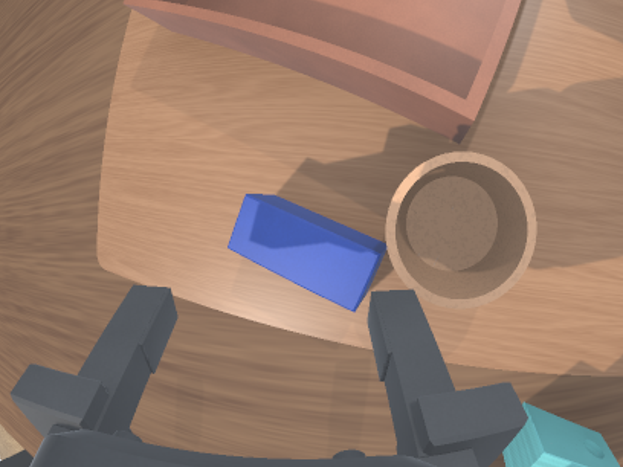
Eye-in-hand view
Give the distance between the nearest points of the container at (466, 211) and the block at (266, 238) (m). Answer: 0.004 m.
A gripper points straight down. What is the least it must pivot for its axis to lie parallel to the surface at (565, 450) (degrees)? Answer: 1°.
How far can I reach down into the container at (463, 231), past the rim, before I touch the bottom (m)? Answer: 0.038 m.
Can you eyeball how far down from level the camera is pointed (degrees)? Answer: 71°.
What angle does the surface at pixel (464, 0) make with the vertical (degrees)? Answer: 90°.
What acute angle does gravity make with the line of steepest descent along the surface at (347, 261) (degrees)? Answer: 90°.
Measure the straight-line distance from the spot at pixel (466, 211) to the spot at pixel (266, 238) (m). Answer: 0.082 m.
